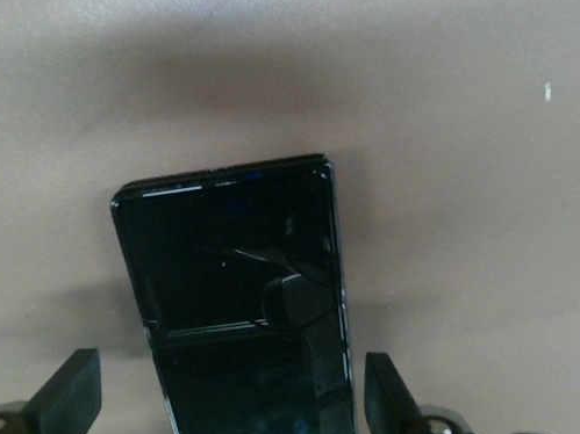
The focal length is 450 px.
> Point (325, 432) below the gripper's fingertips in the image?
Yes
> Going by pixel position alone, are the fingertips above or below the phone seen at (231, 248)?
Below
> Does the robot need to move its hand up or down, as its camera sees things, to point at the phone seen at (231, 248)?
Up
